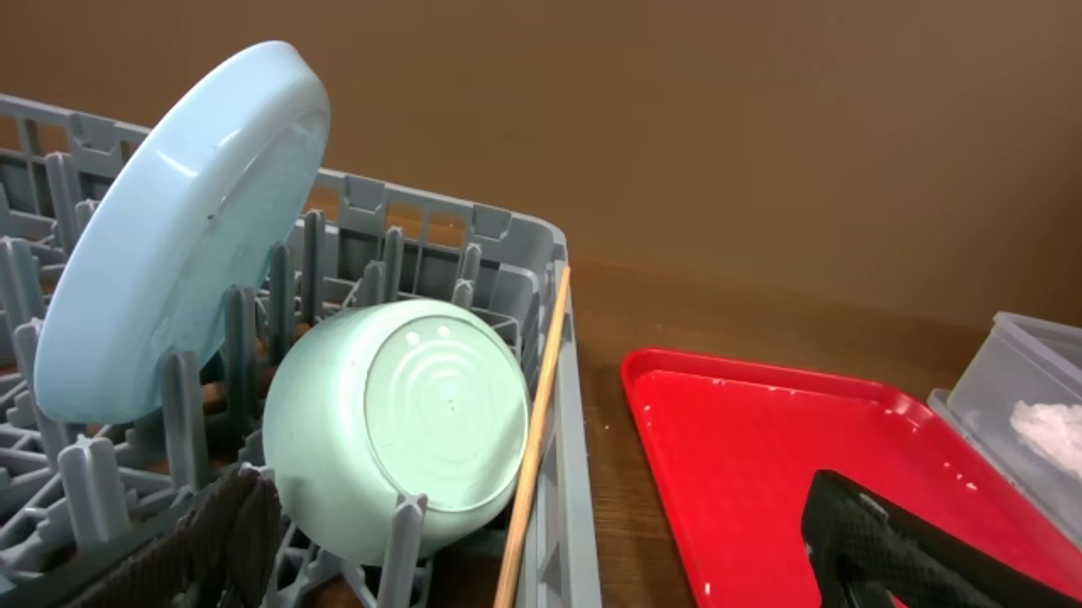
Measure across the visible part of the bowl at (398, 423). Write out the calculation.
Physical span ≈ 10.0 cm
Edge pixels: (356, 310), (440, 547)
Span in the image = √((440 − 356)² + (547 − 310)²) = 251 px
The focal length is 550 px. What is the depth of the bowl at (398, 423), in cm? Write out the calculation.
Distance from the camera = focal length × physical span ÷ span in the image = 550 × 10.0 ÷ 251 = 21.9 cm
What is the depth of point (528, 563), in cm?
21.7
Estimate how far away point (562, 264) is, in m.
0.36
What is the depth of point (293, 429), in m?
0.20
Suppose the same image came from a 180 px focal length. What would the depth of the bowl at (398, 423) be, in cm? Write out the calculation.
Distance from the camera = focal length × physical span ÷ span in the image = 180 × 10.0 ÷ 251 = 7.2 cm
